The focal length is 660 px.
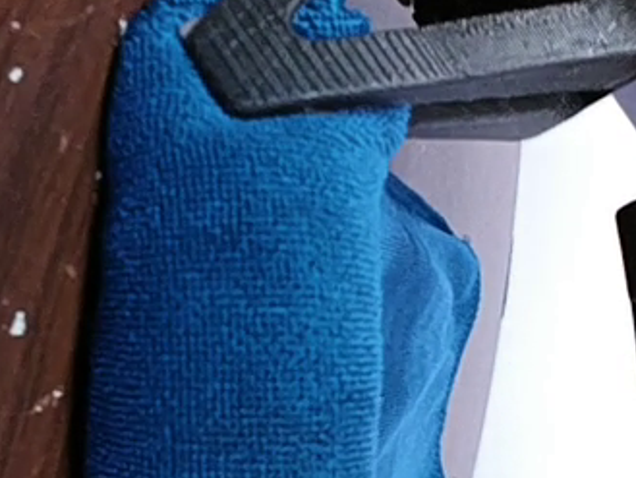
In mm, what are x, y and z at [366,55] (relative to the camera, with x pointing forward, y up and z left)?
(96, 27, -8)

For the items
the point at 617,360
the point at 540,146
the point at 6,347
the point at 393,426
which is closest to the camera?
the point at 6,347

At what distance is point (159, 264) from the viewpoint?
92 millimetres

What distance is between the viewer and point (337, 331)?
0.094 m

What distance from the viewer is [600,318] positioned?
59.6 centimetres

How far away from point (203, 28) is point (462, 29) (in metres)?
0.039

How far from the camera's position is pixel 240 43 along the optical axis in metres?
0.095

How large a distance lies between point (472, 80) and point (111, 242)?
0.198 feet

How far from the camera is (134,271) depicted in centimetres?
9.2

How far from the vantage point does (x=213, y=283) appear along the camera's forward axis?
0.091 meters

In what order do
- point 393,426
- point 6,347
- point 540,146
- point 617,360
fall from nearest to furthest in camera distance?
point 6,347, point 393,426, point 617,360, point 540,146

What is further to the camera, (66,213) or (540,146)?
(540,146)

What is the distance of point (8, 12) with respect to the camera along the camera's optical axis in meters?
0.077

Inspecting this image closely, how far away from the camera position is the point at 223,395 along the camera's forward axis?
0.089m

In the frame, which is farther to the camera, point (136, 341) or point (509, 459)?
point (509, 459)

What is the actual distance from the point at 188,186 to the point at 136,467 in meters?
0.041

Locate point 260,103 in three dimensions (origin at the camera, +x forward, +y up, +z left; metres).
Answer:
(0.094, 0.020, 0.008)

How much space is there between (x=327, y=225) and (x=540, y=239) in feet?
1.933

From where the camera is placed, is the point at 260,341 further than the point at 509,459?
No

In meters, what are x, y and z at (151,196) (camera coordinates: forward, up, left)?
(0.093, 0.006, 0.024)

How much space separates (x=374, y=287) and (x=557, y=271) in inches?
22.54

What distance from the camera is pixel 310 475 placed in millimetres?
91

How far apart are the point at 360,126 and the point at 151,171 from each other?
3.2 cm
